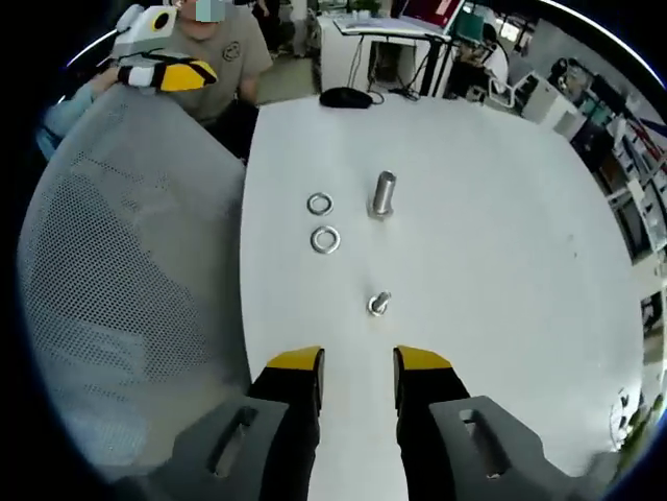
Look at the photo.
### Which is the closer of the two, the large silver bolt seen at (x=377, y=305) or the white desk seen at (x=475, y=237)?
large silver bolt

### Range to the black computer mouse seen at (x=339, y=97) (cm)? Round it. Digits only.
38

